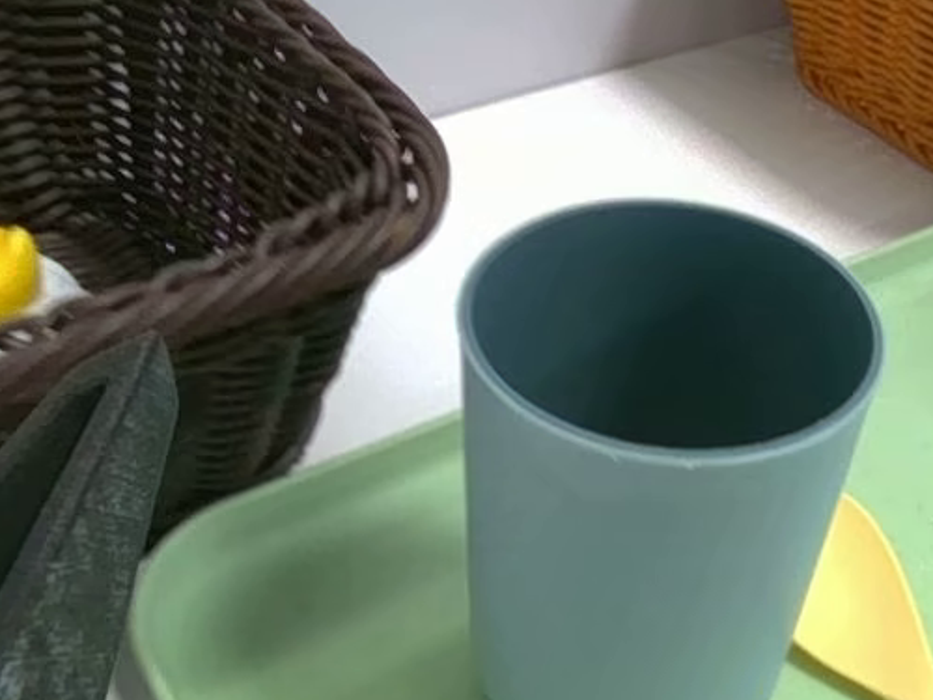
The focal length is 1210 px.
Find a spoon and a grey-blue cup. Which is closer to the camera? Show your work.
Spoon: at (861, 622), depth: about 28.5 cm
Grey-blue cup: at (668, 338), depth: about 24.5 cm
Depths: 24.5 < 28.5
Closer to the camera: grey-blue cup
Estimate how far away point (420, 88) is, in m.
0.456
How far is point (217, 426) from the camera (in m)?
0.263
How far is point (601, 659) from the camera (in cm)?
22.0
